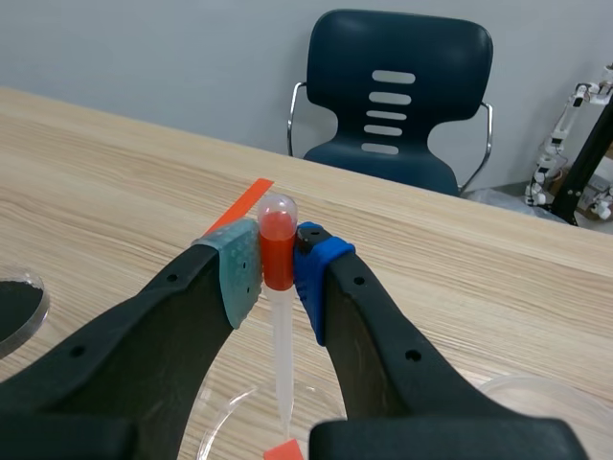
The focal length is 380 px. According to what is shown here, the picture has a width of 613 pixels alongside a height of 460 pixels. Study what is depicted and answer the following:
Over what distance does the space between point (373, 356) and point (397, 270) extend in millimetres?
278

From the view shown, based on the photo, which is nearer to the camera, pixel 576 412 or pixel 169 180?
pixel 576 412

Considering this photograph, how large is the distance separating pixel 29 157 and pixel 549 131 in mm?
1675

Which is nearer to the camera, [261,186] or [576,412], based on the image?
[576,412]

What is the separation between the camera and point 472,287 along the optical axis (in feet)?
1.069

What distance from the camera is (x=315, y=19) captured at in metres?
0.948

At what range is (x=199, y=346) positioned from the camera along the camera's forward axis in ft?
0.298

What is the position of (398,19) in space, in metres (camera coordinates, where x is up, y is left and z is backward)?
(0.505, -0.210, -0.900)

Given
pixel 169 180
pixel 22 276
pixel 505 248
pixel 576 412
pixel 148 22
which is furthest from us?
pixel 148 22

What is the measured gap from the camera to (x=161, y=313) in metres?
0.075

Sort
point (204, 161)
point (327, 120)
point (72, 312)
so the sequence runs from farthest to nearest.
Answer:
point (327, 120)
point (204, 161)
point (72, 312)

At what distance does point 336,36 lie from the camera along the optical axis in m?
0.908

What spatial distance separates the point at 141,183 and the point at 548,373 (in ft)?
1.380

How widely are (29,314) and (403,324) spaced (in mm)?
304

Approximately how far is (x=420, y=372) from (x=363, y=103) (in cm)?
102.0

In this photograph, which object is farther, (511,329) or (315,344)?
(511,329)

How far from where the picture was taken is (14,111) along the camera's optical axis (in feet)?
1.760

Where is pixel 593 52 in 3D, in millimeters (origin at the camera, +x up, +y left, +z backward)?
(606, -968, -1273)

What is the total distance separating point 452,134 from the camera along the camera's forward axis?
1304 millimetres

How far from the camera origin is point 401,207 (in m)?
0.411

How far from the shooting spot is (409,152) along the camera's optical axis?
3.537 feet

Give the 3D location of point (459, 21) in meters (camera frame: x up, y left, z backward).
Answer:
(0.492, -0.350, -0.882)

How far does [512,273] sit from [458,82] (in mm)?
723
